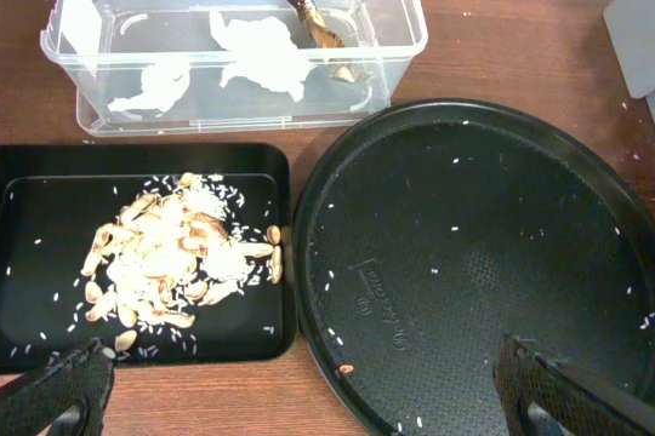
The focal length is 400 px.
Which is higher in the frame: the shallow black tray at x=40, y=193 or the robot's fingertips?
the shallow black tray at x=40, y=193

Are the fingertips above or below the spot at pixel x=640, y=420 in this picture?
above

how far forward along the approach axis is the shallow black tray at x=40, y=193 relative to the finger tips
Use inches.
approx. 10.2 in

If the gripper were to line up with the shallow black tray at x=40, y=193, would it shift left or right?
left

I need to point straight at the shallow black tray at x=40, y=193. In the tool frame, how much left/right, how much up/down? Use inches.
left by 9.5 in, down by 2.5 in

